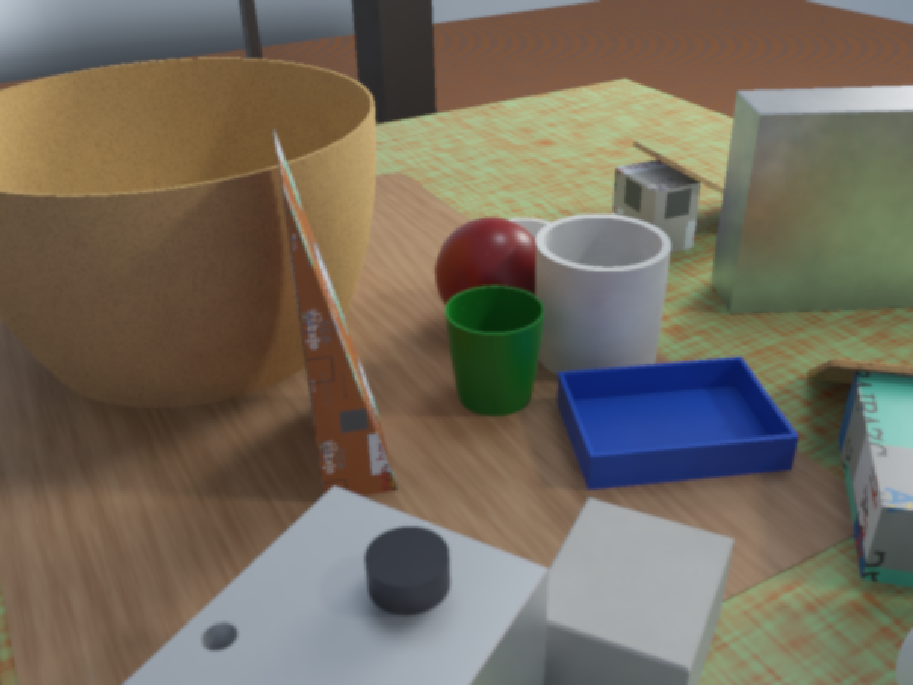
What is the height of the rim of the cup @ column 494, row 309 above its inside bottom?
About 4.7 centimetres
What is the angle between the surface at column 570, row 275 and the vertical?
About 0 deg
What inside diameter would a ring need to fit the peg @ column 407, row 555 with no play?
About 2.5 centimetres
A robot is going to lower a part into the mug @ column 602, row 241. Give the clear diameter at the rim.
About 6.4 centimetres
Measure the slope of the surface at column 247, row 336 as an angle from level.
About 74 deg
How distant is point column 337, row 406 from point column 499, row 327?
About 13.0 centimetres
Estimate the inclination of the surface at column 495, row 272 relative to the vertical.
About 27 deg
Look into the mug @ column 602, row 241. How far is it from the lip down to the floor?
About 6.8 centimetres
